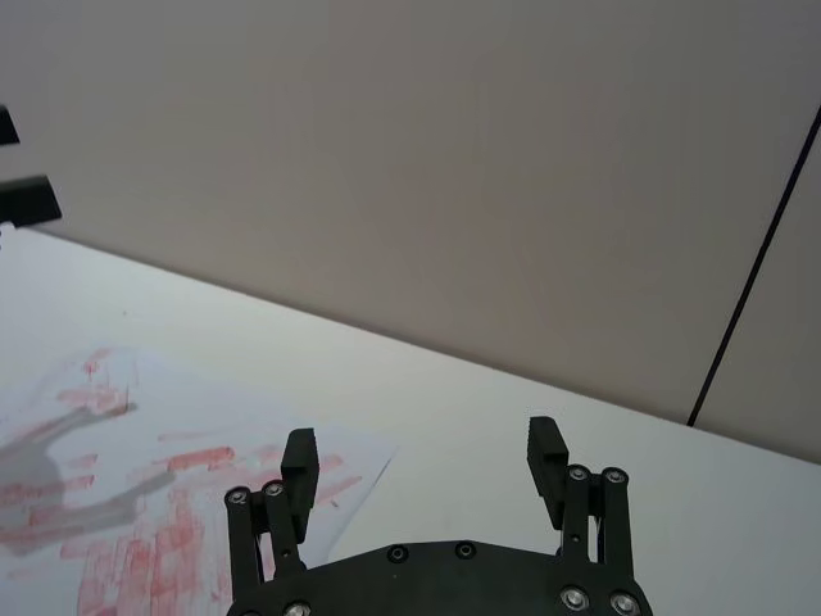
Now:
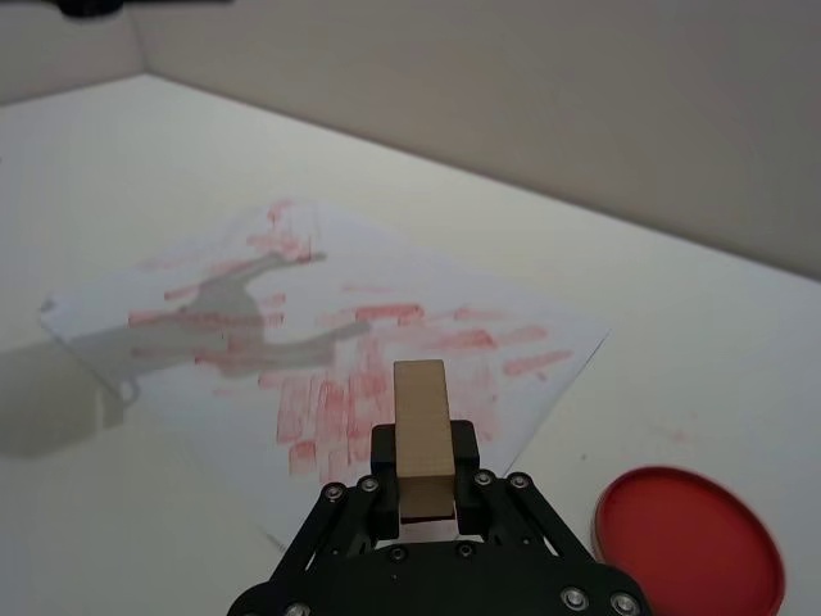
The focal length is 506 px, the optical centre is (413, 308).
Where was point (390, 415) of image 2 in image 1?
[195, 564]
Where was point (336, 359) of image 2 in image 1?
[145, 515]
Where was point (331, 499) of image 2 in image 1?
on the gripper
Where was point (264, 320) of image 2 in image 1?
[72, 483]
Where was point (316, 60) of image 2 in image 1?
[137, 206]
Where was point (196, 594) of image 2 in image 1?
out of view
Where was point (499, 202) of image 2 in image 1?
[311, 333]
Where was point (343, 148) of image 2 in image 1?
[167, 286]
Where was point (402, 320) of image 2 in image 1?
[212, 465]
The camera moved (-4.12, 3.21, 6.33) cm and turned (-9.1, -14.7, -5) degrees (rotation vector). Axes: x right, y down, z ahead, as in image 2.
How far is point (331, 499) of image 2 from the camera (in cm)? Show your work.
Match in image 1: it moves with the camera, so can't triangulate
Depth by eye ≈ 13.9 cm
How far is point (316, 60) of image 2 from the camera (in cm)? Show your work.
Match in image 1: (137, 206)
Lens distortion: small
Corrected for the turn = (137, 206) rotated by (9.1, 14.7, 5) degrees = (292, 116)
Parallax in y = 116 − 60 = 56 px
Pixels from centre = 116 − 308 = -192 px
Depth = (focal length × move down − pixels from centre × move ahead) ÷ parallax = (506 × 3.21 − (-192) × 6.33) ÷ 56 = (1624.26 − (-1215.36)) ÷ 56 = 2839.62 ÷ 56 = 50.7 cm
